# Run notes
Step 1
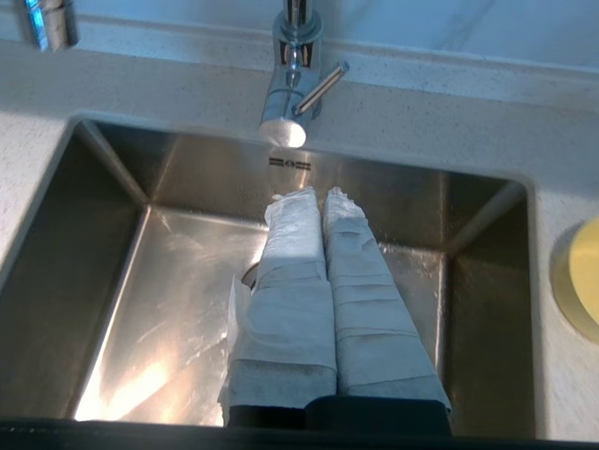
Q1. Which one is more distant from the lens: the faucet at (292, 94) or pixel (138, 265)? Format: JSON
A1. {"result": "pixel (138, 265)"}

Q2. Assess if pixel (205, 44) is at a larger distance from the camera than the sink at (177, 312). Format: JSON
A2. {"result": false}

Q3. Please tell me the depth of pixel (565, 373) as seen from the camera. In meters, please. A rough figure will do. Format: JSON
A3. {"result_m": 0.34}

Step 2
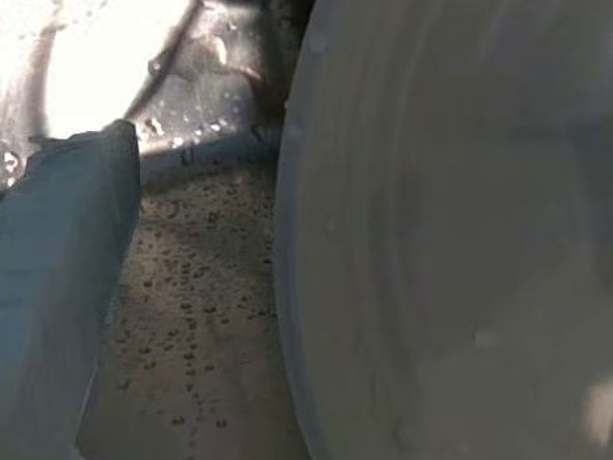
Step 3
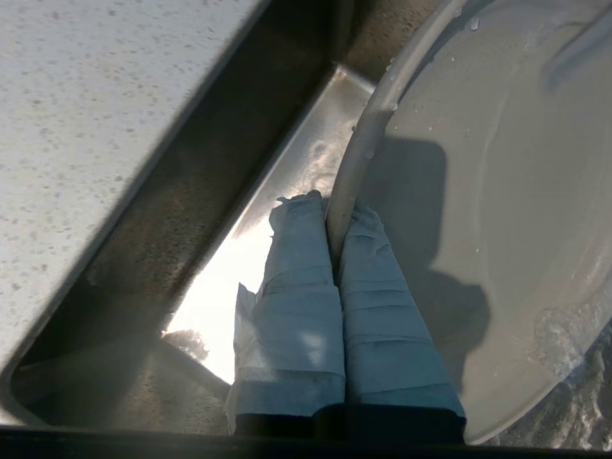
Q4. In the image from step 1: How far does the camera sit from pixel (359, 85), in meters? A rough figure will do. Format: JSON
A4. {"result_m": 0.46}

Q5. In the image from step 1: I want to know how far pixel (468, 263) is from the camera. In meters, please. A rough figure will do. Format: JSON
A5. {"result_m": 0.54}

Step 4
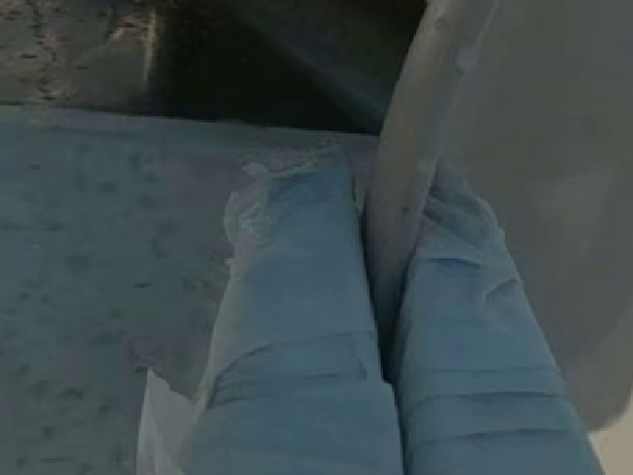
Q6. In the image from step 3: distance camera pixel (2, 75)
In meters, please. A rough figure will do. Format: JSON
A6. {"result_m": 0.23}

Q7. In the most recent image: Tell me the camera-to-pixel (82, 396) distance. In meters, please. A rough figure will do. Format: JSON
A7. {"result_m": 0.18}

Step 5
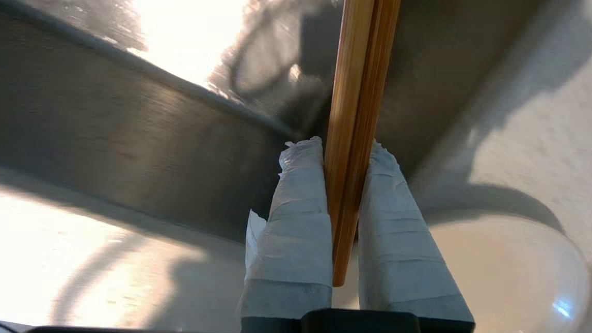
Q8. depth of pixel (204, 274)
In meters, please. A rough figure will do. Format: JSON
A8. {"result_m": 0.22}

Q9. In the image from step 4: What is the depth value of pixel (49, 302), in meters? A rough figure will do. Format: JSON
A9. {"result_m": 0.17}

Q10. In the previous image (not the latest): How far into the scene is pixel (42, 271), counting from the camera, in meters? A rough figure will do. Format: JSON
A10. {"result_m": 0.17}

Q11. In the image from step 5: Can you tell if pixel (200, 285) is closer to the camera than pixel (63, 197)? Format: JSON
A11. {"result": false}

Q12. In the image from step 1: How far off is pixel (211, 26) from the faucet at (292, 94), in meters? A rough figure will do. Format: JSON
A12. {"result_m": 0.15}

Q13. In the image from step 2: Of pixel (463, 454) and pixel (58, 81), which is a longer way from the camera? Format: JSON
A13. {"result": "pixel (58, 81)"}

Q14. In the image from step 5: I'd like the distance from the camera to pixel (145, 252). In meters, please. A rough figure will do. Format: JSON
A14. {"result_m": 0.20}

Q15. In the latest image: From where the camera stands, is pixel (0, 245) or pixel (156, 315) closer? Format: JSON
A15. {"result": "pixel (0, 245)"}

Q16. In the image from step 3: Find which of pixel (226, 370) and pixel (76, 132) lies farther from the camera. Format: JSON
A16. {"result": "pixel (226, 370)"}

